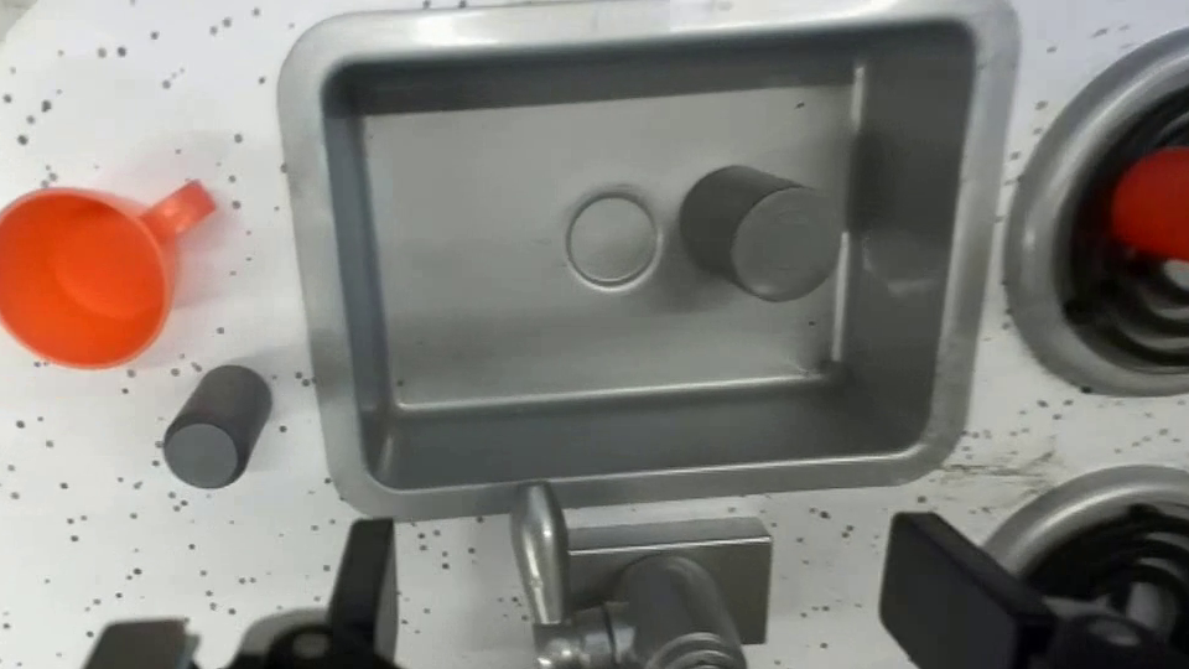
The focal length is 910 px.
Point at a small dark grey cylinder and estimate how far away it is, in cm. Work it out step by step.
Position in the image: (216, 429)
Endpoints: (182, 408), (253, 444)
Apparent size = sqrt((253 - 182)**2 + (444 - 408)**2) = 80 px
Actual size ~ 2.5 cm
Depth = focal length * actual size / apparent size = 910 * 2.5 / 80 = 28.4 cm
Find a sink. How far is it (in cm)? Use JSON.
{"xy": [338, 372], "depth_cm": 33.9}
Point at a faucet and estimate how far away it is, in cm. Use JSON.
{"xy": [678, 607], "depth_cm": 32.4}
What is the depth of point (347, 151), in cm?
33.2
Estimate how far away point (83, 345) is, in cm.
30.6
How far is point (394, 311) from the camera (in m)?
0.40
